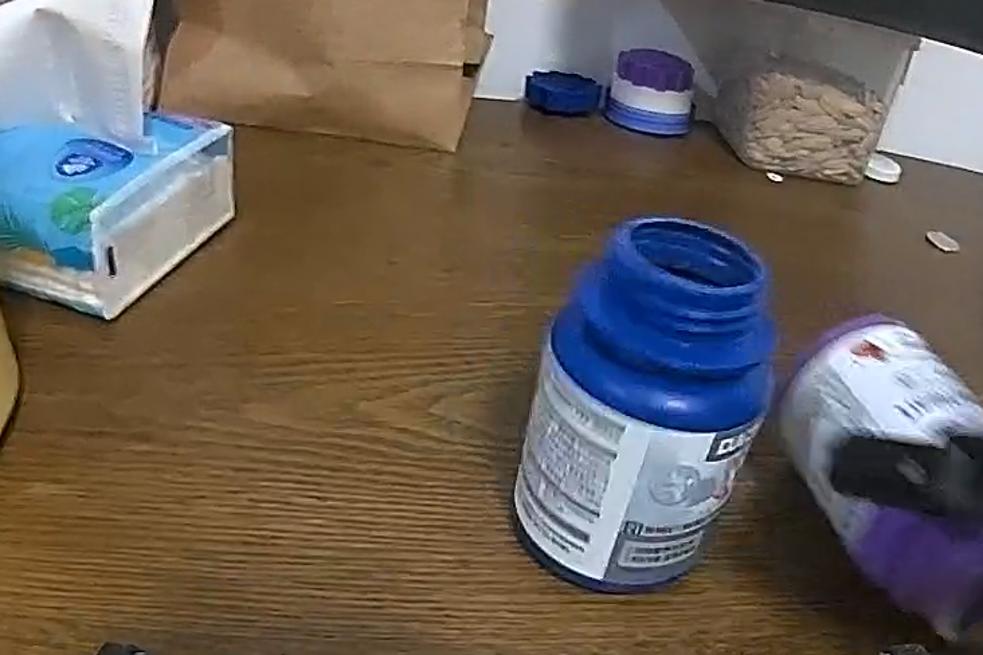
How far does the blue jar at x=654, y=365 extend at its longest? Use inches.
Roughly 4.2 inches at its longest.
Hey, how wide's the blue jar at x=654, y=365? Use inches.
Somewhere near 2.3 inches.
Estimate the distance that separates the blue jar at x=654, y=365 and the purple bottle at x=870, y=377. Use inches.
The distance is about 3.6 inches.
